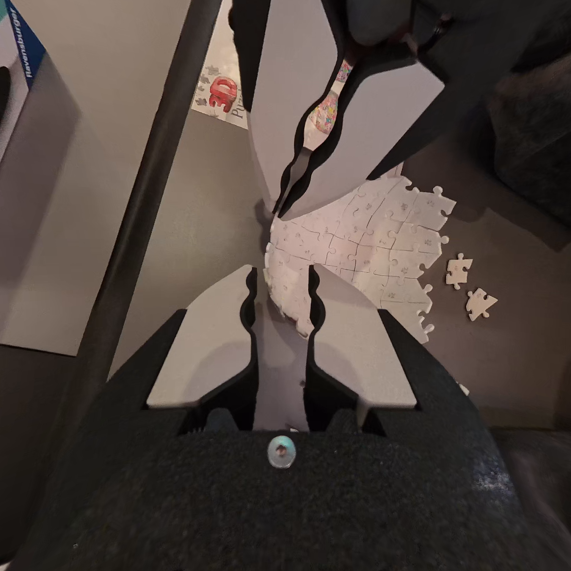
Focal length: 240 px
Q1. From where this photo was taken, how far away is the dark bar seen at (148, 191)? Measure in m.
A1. 0.198 metres

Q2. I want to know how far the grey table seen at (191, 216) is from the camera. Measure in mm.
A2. 204 millimetres

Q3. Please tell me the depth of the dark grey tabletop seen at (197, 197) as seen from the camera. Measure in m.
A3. 0.207 metres

